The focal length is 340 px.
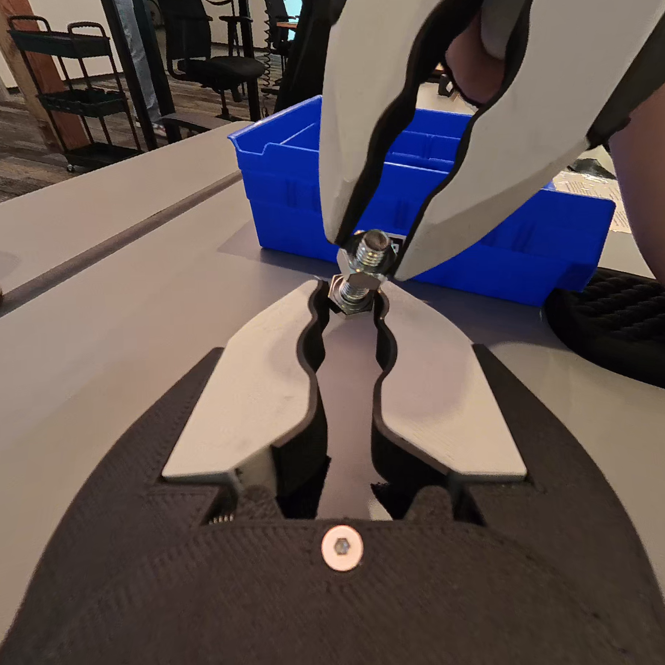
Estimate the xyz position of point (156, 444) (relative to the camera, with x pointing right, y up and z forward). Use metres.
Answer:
(-0.034, -0.022, 0.073)

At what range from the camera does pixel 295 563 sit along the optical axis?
2.03 inches

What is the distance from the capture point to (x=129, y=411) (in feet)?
0.688

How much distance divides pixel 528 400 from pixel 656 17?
8.6 cm

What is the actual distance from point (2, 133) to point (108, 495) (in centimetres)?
391.6

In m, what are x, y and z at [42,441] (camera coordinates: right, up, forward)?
(-0.150, -0.055, 0.197)

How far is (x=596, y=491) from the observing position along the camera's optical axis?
6.0 cm

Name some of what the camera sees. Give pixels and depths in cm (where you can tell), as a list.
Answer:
- steel bolt (352,289): 11.1 cm
- blue bin (490,261): 26.7 cm
- black mesh mat (653,338)
- grey table (120,320): 26.2 cm

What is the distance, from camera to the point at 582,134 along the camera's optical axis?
7.1 cm

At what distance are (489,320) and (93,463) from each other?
10.83 inches

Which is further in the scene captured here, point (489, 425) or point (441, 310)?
point (441, 310)

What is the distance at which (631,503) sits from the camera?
17.6 centimetres

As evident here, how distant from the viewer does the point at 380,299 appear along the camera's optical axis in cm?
11.8

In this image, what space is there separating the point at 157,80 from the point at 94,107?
0.392m

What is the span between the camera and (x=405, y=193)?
24.7cm

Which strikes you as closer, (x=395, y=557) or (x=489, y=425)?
(x=395, y=557)

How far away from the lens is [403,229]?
0.272 meters

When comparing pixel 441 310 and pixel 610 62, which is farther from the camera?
pixel 441 310
